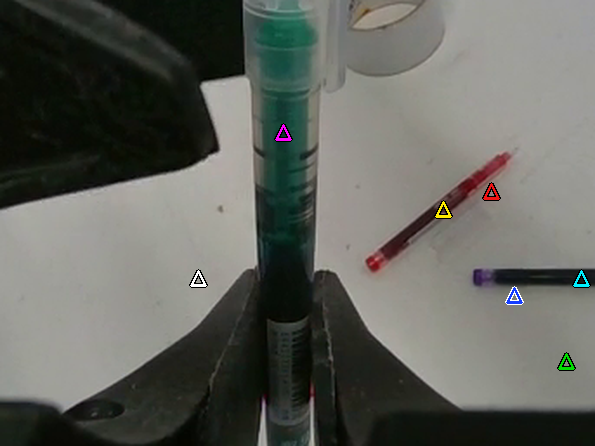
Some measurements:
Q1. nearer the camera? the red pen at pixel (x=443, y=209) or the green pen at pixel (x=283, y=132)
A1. The closer one is the green pen.

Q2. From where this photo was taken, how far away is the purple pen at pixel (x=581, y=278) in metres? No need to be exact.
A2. 0.37 m from the camera.

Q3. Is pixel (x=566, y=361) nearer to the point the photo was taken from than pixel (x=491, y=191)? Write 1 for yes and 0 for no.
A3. 1

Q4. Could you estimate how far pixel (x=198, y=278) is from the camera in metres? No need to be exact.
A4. Around 0.47 m.

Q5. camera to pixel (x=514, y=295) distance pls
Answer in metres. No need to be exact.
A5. 0.38 m or so.

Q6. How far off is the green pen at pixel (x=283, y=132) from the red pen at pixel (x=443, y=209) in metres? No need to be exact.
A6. Close to 0.34 m.

